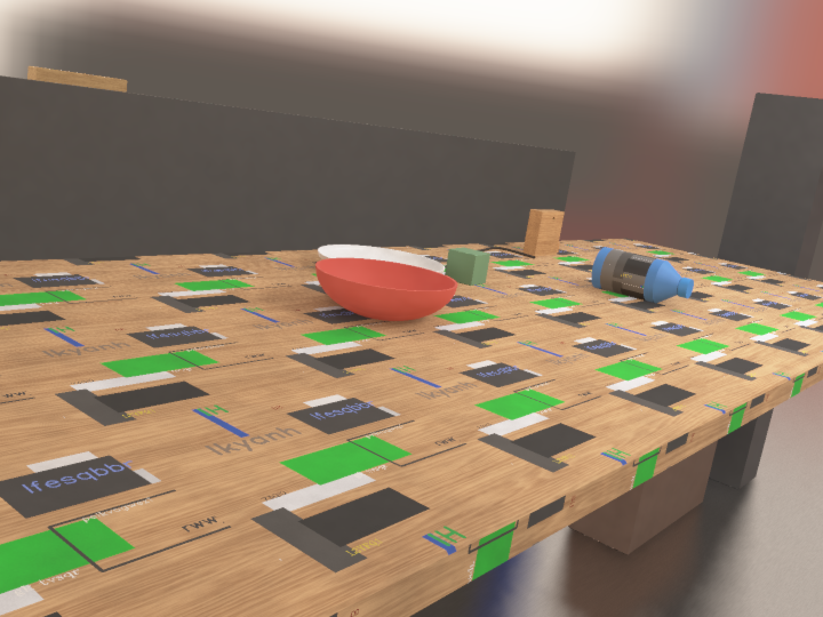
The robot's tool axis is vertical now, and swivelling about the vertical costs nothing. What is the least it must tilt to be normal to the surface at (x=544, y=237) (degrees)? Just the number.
90
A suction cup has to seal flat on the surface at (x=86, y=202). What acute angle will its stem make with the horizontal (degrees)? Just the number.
0
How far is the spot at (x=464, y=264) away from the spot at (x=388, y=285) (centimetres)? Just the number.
20.8
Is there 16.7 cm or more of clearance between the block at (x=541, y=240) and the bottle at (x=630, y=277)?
yes
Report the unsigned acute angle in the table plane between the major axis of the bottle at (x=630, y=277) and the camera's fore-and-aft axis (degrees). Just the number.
56
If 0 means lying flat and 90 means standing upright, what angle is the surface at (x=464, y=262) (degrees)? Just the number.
90
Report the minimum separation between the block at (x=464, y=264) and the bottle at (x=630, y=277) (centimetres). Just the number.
18.6
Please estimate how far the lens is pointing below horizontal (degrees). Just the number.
13
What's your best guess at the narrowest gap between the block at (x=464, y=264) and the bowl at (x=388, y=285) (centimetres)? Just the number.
18.5
